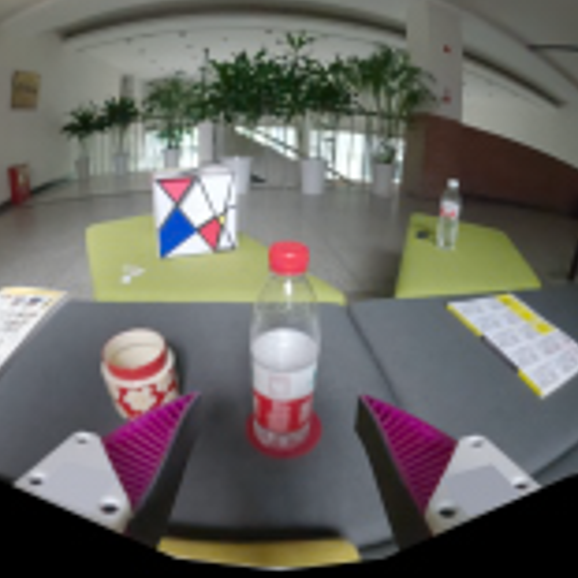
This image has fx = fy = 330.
The spot at (180, 20) appears at a camera distance of 12.8 feet.
The z-distance from the camera to the spot at (16, 184) is 11.0 feet.
The spot at (54, 136) sits 14.1 feet from the camera.
